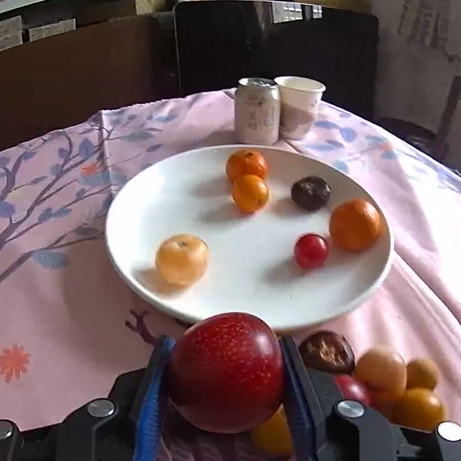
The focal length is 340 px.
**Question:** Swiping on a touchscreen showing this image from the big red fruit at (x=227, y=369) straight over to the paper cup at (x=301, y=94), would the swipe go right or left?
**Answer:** Right.

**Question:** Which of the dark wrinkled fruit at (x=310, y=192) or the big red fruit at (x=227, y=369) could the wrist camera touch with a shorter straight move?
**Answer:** The big red fruit.

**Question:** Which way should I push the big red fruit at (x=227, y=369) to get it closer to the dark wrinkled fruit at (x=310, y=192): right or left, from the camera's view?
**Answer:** Right.

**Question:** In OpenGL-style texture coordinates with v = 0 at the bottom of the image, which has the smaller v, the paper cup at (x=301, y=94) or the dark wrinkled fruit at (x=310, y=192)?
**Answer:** The dark wrinkled fruit.

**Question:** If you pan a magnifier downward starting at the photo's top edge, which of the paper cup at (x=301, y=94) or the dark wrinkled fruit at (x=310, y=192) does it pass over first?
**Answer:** The paper cup.

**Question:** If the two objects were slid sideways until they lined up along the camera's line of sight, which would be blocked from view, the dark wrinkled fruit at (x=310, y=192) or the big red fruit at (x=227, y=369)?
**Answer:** The dark wrinkled fruit.

